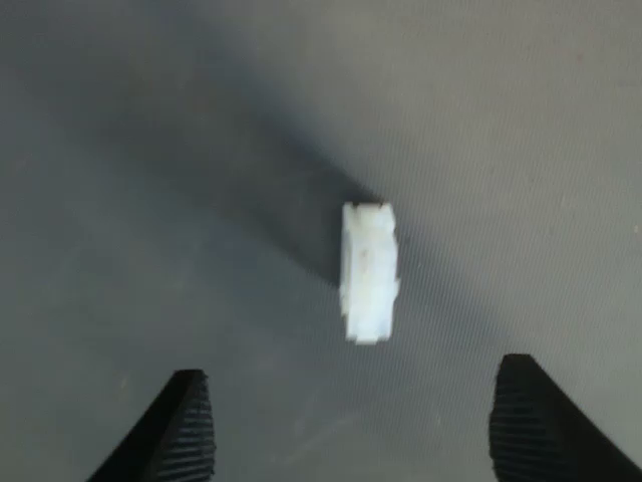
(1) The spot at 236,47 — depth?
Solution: 148mm
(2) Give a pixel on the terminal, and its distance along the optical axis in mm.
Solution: 369,272, 147mm
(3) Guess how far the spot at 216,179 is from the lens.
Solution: 160mm
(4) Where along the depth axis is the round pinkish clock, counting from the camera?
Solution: I can't spot any round pinkish clock.
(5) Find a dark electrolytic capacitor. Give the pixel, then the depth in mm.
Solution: I can't answer that: there isn't a dark electrolytic capacitor in the photo.
